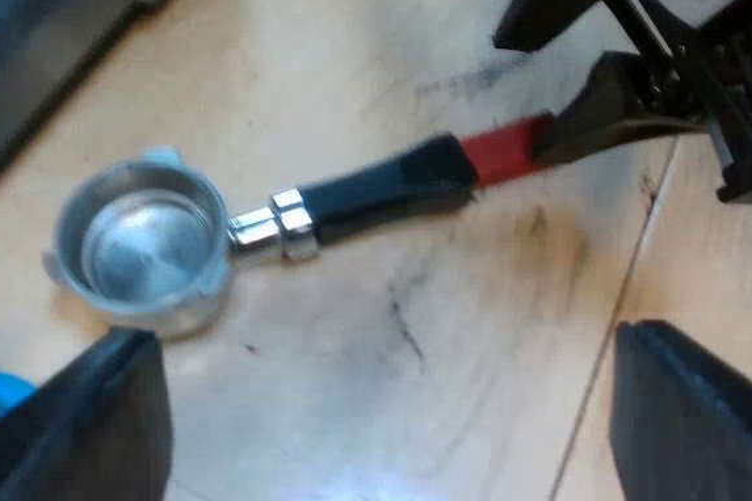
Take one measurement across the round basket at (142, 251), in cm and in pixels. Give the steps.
Real span ≈ 5.8 cm
Opposite edges: (101, 311), (204, 176)
Span in the image = √((204 - 101)² + (311 - 176)²) = 170 px
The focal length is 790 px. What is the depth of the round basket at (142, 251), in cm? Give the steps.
Depth = focal length · real span / span in the image = 790 · 5.8 / 170 = 27.0 cm
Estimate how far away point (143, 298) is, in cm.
29.0
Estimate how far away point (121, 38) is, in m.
0.369
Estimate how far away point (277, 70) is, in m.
0.370
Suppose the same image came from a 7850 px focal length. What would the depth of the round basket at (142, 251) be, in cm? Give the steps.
Depth = focal length · real span / span in the image = 7850 · 5.8 / 170 = 267.8 cm
